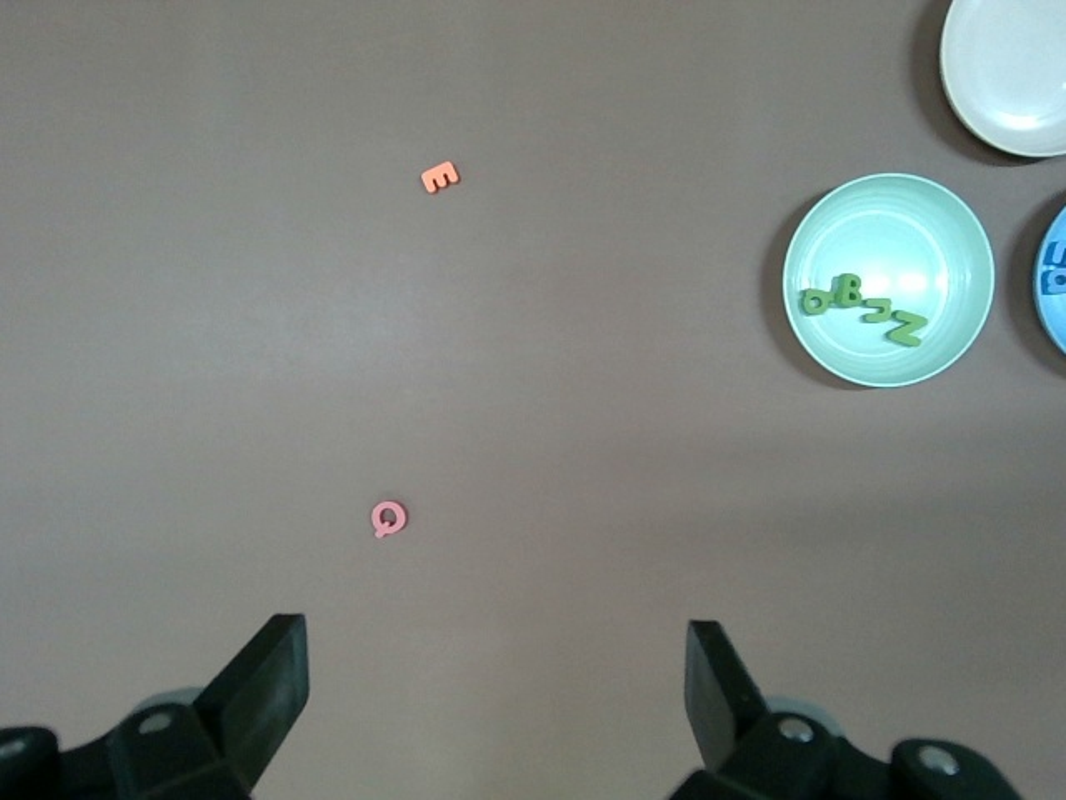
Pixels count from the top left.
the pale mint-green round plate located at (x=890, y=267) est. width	19.5cm
